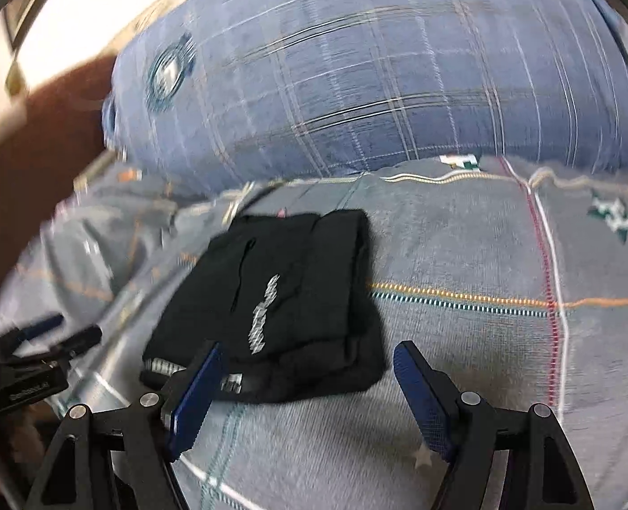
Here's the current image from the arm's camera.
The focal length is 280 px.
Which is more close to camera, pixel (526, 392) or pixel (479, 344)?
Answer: Pixel (526, 392).
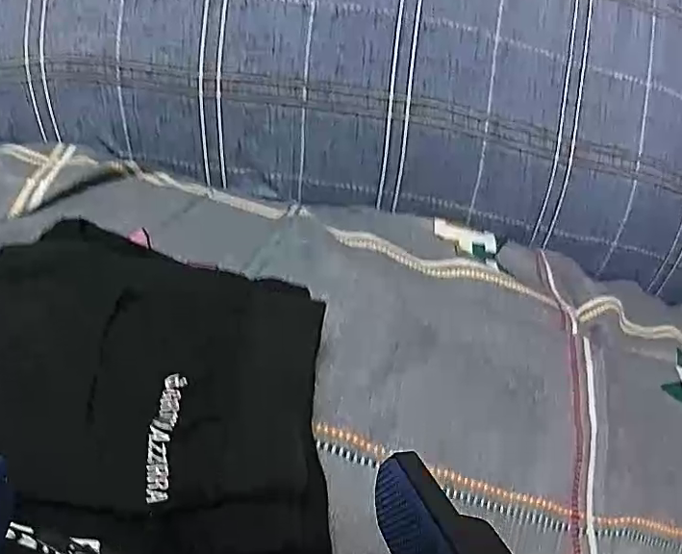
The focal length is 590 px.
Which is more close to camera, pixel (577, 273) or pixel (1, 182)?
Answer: Pixel (1, 182).
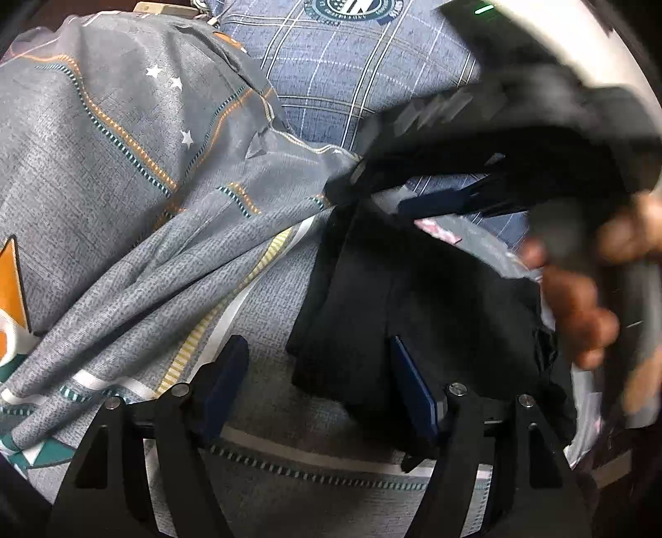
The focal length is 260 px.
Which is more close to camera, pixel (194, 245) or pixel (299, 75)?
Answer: Pixel (194, 245).
